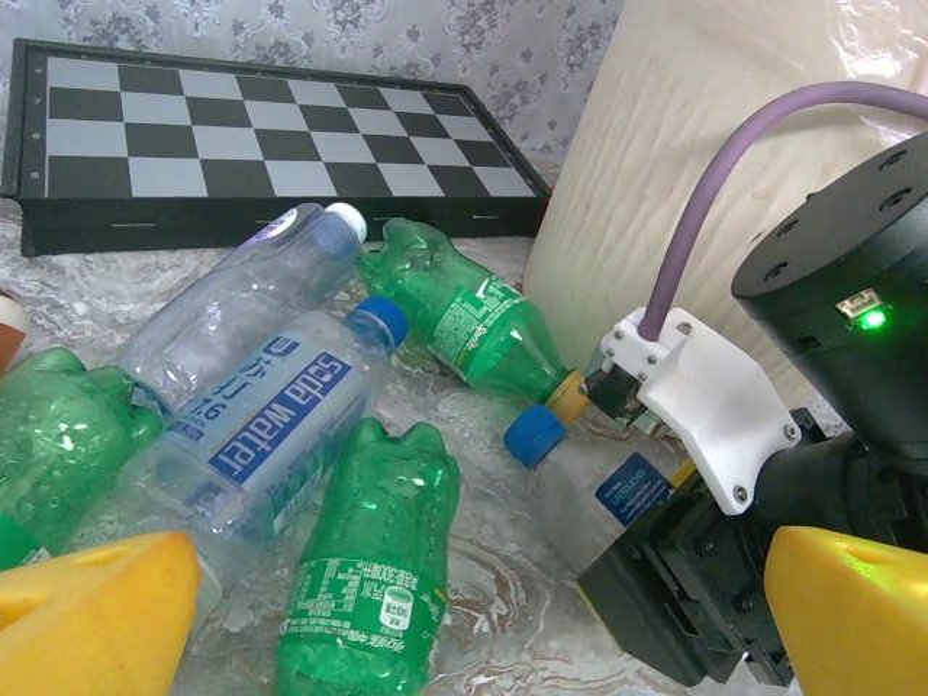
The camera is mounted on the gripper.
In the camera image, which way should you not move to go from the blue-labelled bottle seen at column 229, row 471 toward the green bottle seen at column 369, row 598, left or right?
left

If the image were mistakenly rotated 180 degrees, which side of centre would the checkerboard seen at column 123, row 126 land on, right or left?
right

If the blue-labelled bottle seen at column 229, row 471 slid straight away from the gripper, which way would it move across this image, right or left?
left

